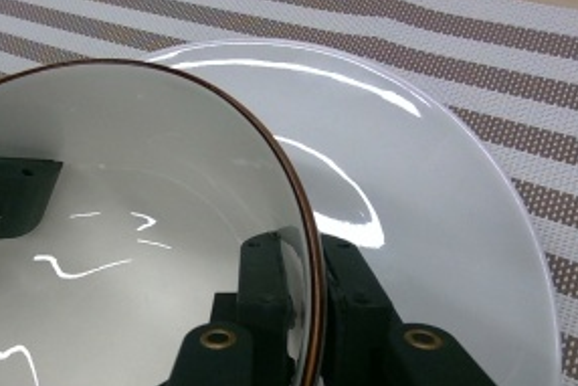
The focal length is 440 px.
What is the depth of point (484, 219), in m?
0.127
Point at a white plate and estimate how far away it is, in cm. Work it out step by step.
Location: (411, 195)
Opposite edges: (254, 41), (558, 348)
Size in the image = sqrt((558 - 254)^2 + (348 - 41)^2) = 432 px
Actual size: about 14.0 cm
Distance from the camera = focal length * actual size / size in the image = 440 * 14.0 / 432 = 14.3 cm
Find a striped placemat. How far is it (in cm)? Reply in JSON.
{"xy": [560, 81], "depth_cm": 15.8}
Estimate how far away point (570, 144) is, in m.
0.147
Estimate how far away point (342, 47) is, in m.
0.182
